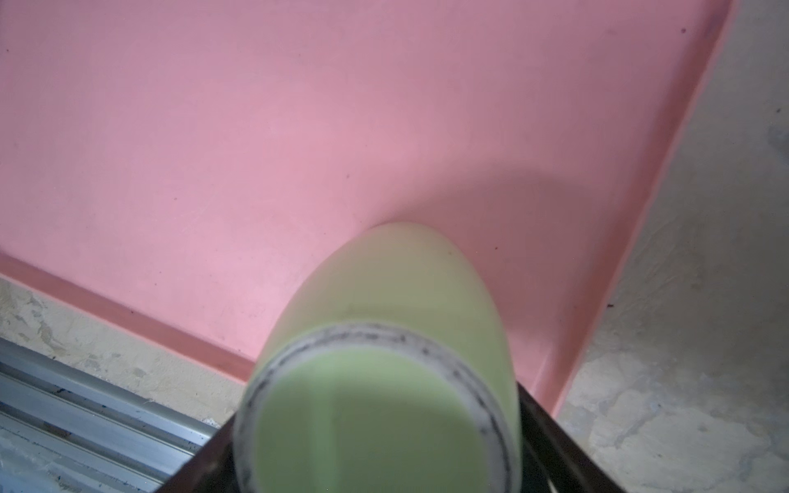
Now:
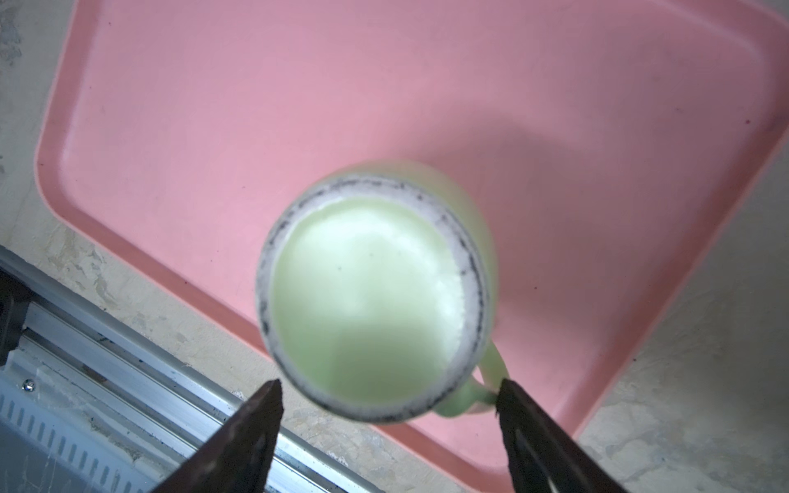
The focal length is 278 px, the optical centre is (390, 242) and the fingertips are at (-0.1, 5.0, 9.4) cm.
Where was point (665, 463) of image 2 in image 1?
[662, 409]
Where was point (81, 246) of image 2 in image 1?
[18, 295]
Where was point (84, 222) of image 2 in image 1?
[16, 268]
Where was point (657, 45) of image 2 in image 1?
out of view
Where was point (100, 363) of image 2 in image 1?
[61, 417]
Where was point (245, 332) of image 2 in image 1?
[205, 355]
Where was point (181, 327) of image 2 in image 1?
[138, 360]
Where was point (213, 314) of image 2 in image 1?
[168, 343]
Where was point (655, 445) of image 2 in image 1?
[648, 392]
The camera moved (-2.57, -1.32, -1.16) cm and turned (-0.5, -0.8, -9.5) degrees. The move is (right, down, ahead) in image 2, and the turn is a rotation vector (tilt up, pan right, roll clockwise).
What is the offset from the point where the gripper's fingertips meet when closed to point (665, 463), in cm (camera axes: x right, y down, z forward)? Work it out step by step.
Same point in image 1: (662, 409)
Lens distortion: small
Corrected for the turn = (662, 409) rotated by (0.5, 0.8, 9.5) degrees = (637, 451)
Shift in x = 637 − 665 = -28 px
Pixels from centre = 637 − 390 = 247 px
Depth = (focal length × move right − pixels from centre × move ahead) ÷ shift = (278 × (-2.57) − 247 × (-1.16)) ÷ (-28) = (-714.46 − (-286.52)) ÷ (-28) = -427.94 ÷ (-28) = 15.3 cm
Right of the camera ≈ 15.2 cm
Down from the camera ≈ 11.4 cm
From the fingertips = (right, down, depth) − fingertips = (15.2, 11.4, 15.3) − (-0.1, 5.0, 9.4) = (15.3, 6.4, 5.9) cm
Would closing now pinch that exact spot? no
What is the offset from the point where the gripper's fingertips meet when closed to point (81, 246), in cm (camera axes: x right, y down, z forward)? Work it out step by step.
Same point in image 1: (18, 295)
Lens distortion: small
Corrected for the turn = (18, 295) rotated by (0.5, 0.8, 9.5) degrees = (26, 231)
Shift in x = 26 − 81 = -55 px
Pixels from centre = 26 − 390 = -364 px
Depth = (focal length × move right − pixels from centre × move ahead) ÷ shift = (278 × (-2.57) − (-364) × (-1.16)) ÷ (-55) = (-714.46 − 422.24) ÷ (-55) = -1136.7 ÷ (-55) = 20.7 cm
Right of the camera = (x − centre x) × depth ÷ focal length = (81 − 390) × 20.7 ÷ 278 = -23.0 cm
Down from the camera = (y − centre y) × depth ÷ focal length = (246 − 242) × 20.7 ÷ 278 = 0.3 cm
From the fingertips = (right, down, depth) − fingertips = (-23.0, 0.3, 20.7) − (-0.1, 5.0, 9.4) = (-22.9, -4.7, 11.3) cm
Would closing now pinch that exact spot? no
